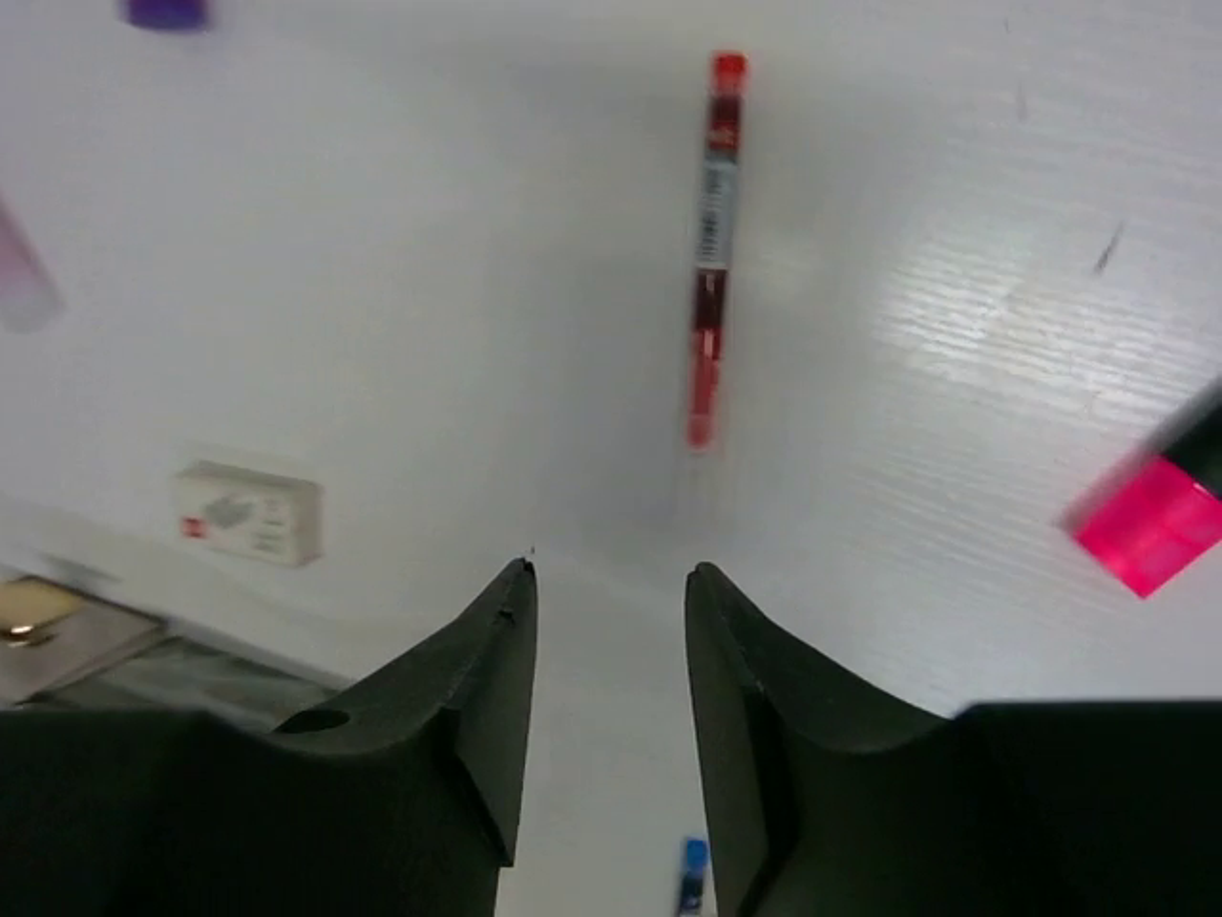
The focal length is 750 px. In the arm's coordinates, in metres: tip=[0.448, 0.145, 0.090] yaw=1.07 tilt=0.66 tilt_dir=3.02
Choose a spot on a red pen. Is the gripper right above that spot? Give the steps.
Red pen: at (711, 247)
Where the gripper would land: (700, 457)
Gap right in the image ≈ 0.002 m
Gap up in the image ≈ 0.066 m
Image right, in the arm's axes = (cos(yaw), sin(yaw)) = (cos(1.07), sin(1.07)) = (0.480, 0.877)
Image up, in the arm's axes = (-sin(yaw), cos(yaw)) = (-0.877, 0.480)
Move = gap right × image right + gap up × image up = 0.002 × (0.480, 0.877) + 0.066 × (-0.877, 0.480) = (-0.057, 0.033) m
New position = tip + move = (0.448, 0.145) + (-0.057, 0.033) = (0.391, 0.178) m
Distance to move = √((-0.057)² + 0.033²) = 0.066 m
Lined up (within 0.02 m)? 0.066 ≥ 0.02, so no
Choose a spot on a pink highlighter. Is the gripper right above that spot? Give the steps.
Pink highlighter: at (1156, 516)
Where the gripper would land: (700, 457)
Gap right in the image ≈ 0.129 m
Gap up in the image ≈ -0.006 m
Image right, in the arm's axes = (cos(yaw), sin(yaw)) = (cos(1.07), sin(1.07)) = (0.480, 0.877)
Image up, in the arm's axes = (-sin(yaw), cos(yaw)) = (-0.877, 0.480)
Move = gap right × image right + gap up × image up = 0.129 × (0.480, 0.877) + (-0.006) × (-0.877, 0.480) = (0.067, 0.110) m
New position = tip + move = (0.448, 0.145) + (0.067, 0.110) = (0.515, 0.255) m
Distance to move = √(0.067² + 0.110²) = 0.129 m
Lined up (within 0.02 m)? 0.129 ≥ 0.02, so no
